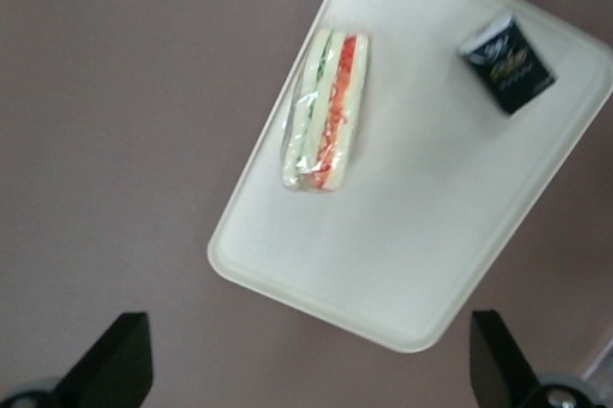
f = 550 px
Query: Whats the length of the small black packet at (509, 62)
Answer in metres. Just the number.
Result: 0.072
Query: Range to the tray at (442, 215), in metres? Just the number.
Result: 0.540
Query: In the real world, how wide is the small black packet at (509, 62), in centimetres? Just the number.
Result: 4.9
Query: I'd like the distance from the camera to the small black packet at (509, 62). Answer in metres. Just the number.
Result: 0.455
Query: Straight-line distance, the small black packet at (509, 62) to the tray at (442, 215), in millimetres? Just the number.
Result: 170
